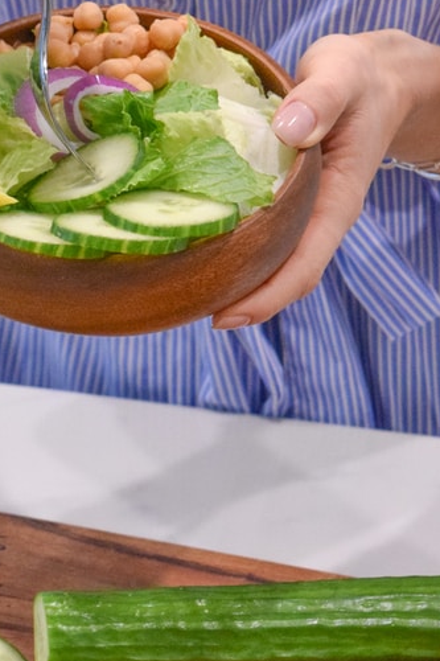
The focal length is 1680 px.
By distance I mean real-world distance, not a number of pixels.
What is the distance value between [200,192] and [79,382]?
47 cm

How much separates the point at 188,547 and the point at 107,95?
318 mm

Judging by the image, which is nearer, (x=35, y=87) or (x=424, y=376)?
(x=35, y=87)

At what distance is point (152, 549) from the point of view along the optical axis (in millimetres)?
1075

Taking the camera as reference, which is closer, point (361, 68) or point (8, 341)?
point (361, 68)

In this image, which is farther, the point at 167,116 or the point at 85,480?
the point at 85,480

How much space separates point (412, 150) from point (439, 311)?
0.18m

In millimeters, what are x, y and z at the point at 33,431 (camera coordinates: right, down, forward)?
(-133, 72, 1193)

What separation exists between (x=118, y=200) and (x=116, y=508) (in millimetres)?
317

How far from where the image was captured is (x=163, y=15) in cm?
100

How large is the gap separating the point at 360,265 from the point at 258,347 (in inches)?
3.9

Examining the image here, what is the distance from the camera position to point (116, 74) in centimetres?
94

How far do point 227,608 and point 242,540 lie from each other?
0.13 metres

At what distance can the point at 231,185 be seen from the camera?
87cm

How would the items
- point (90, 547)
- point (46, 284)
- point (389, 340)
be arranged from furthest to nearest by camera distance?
point (389, 340), point (90, 547), point (46, 284)

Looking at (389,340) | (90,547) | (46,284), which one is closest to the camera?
(46,284)

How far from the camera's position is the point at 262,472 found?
1.17 metres

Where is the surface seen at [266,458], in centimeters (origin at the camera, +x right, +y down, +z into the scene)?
(3, 9, 118)

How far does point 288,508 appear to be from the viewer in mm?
1131

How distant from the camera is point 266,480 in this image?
3.81ft

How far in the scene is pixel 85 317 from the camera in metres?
0.87

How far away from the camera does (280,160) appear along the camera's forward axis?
92cm

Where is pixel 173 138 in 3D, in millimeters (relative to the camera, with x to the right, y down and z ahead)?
(-25, -103, 900)
